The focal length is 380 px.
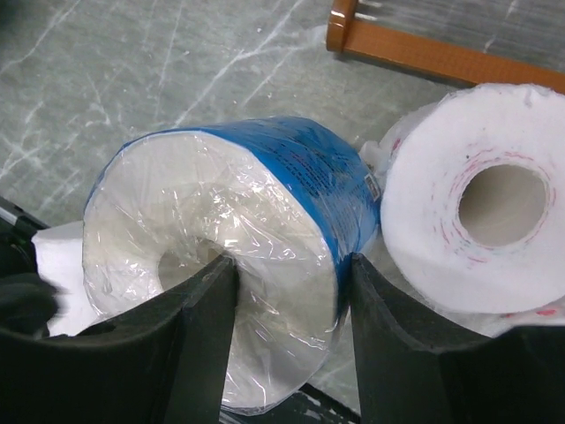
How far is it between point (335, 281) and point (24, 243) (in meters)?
0.36

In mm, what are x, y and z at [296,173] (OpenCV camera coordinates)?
(5, -13, 131)

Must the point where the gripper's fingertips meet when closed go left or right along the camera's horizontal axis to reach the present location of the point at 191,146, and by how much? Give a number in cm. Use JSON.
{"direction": "left", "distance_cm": 3.5}

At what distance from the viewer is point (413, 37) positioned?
0.822 ft

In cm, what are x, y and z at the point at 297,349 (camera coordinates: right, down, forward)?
(0.5, 4.8, 13.3)

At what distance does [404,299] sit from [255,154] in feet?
0.21

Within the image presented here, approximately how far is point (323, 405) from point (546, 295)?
0.23 m

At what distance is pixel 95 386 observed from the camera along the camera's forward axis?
0.05 metres

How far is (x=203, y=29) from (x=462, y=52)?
0.642 feet

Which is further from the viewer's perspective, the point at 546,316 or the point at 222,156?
the point at 546,316

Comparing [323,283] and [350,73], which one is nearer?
[323,283]

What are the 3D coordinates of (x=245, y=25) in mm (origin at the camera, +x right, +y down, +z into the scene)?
(-28, -145, 298)

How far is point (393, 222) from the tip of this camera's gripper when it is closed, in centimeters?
6.4

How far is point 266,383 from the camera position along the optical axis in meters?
0.14

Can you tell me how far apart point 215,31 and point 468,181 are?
22.9 centimetres

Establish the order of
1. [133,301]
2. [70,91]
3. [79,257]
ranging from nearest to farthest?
1. [133,301]
2. [79,257]
3. [70,91]

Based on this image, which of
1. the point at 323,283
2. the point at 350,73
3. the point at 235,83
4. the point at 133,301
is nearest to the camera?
the point at 323,283

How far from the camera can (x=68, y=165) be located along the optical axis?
35.9cm

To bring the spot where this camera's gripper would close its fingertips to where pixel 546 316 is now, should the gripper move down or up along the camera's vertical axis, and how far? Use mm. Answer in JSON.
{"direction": "down", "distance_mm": 35}

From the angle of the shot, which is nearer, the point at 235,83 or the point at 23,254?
the point at 235,83

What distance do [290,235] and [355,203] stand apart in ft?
0.17

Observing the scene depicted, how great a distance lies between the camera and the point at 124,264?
15.4 cm

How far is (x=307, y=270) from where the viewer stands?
125 millimetres

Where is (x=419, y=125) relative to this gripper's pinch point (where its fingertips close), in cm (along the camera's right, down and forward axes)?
(6.1, -5.9, 2.7)

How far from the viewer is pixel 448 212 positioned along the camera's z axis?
0.18m

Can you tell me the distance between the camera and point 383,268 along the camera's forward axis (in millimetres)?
309

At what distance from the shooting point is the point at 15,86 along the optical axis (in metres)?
0.35
